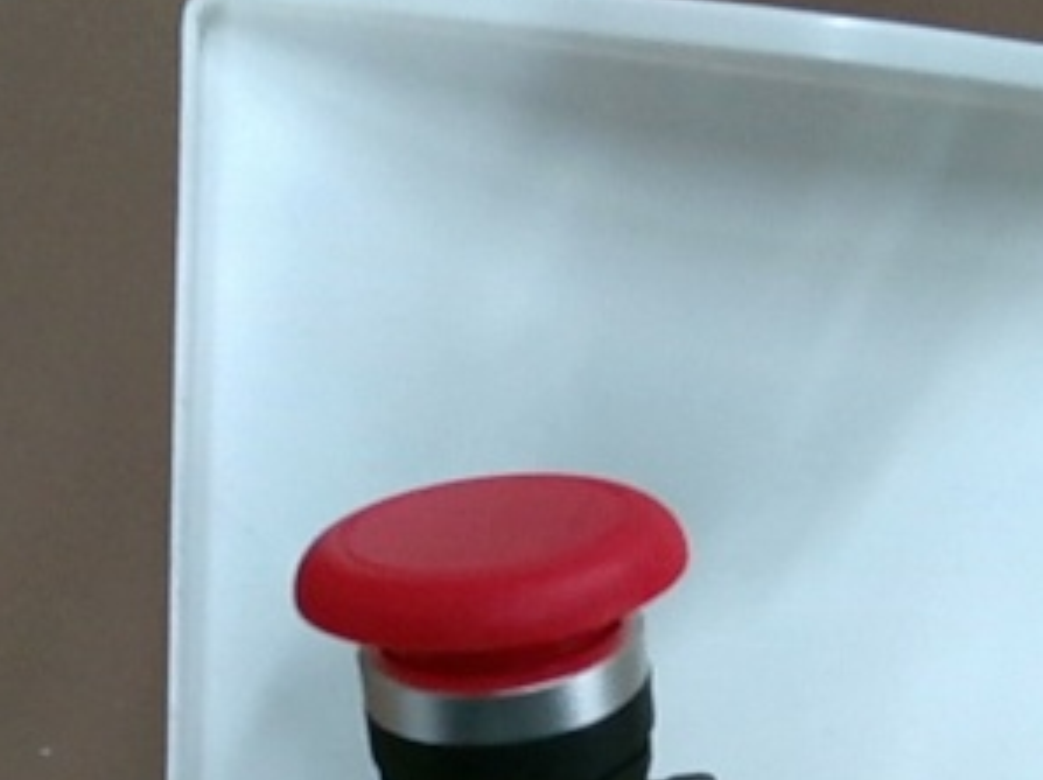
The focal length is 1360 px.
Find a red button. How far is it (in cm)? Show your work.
Pixel: (488, 585)
Edges: (295, 584), (670, 584)
Size in the image = 670 - 295 = 375 px
Real size: about 3.7 cm
Depth = focal length * real size / size in the image = 1360 * 3.7 / 375 = 13.4 cm
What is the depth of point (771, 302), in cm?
21.6
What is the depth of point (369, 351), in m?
0.204
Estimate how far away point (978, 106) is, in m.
0.210
